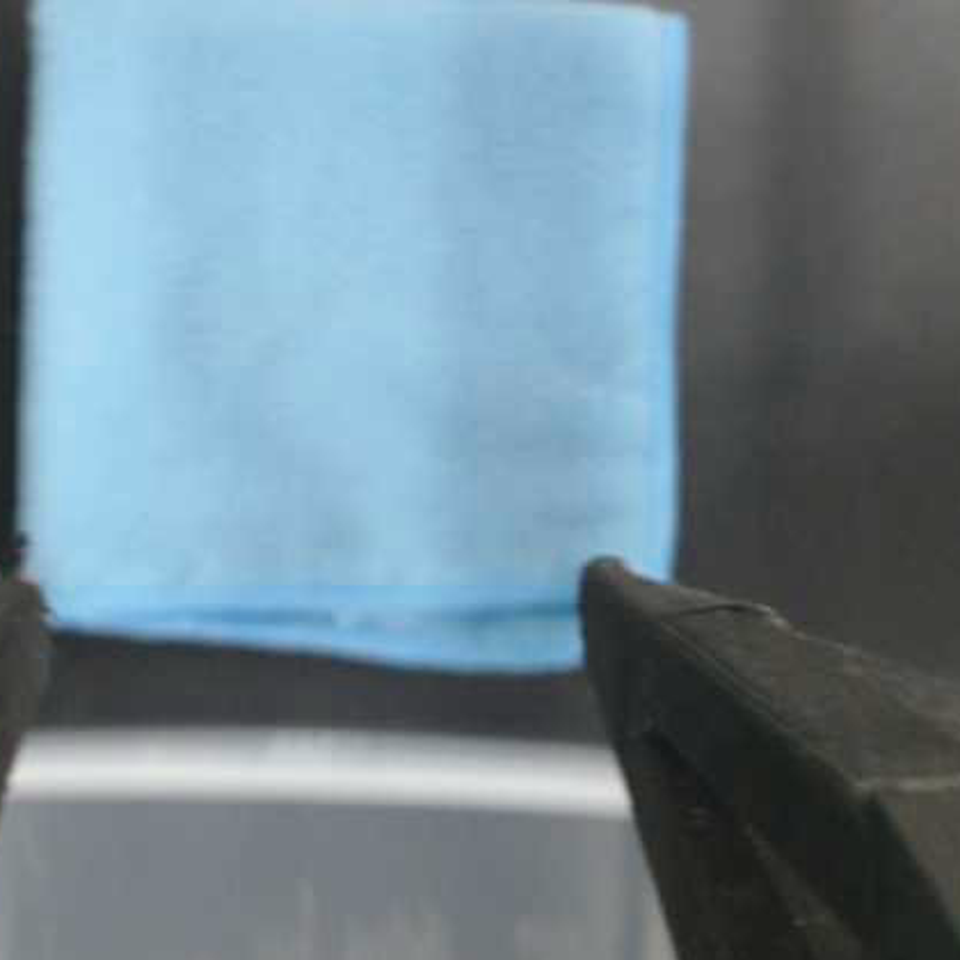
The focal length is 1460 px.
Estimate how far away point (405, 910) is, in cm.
32.5
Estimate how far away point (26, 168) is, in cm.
33.5
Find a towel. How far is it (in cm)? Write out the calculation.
Location: (350, 250)
Edges: (25, 324), (672, 339)
Size in pixels = sqrt((672 - 25)^2 + (339 - 324)^2) = 647 px
Physical size: about 14.7 cm
Depth = focal length * physical size / size in pixels = 1460 * 14.7 / 647 = 33.2 cm
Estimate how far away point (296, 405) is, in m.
0.33
